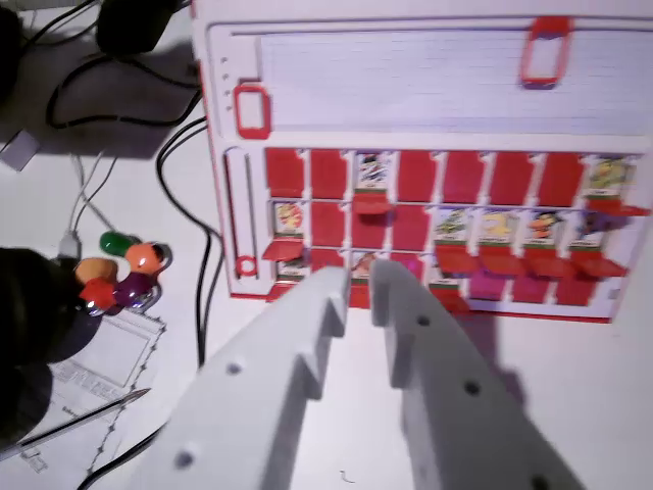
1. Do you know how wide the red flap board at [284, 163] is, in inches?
Approx. 1.1 inches.
